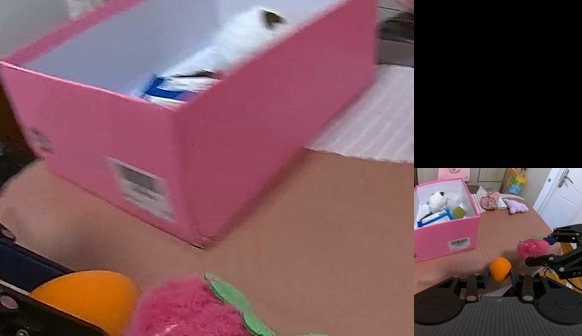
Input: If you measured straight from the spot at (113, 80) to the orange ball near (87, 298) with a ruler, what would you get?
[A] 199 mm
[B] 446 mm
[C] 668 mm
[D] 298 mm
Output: D
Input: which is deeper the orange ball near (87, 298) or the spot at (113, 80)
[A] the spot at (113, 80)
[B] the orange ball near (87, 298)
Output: A
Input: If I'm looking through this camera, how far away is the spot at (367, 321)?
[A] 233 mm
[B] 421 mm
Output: A
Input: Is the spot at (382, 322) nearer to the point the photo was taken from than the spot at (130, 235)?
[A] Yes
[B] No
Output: A
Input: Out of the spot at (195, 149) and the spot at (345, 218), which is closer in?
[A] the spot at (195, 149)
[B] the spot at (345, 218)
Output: A
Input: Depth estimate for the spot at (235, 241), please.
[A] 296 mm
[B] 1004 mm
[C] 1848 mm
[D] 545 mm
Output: A
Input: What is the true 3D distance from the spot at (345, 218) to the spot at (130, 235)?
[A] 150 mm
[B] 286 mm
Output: A
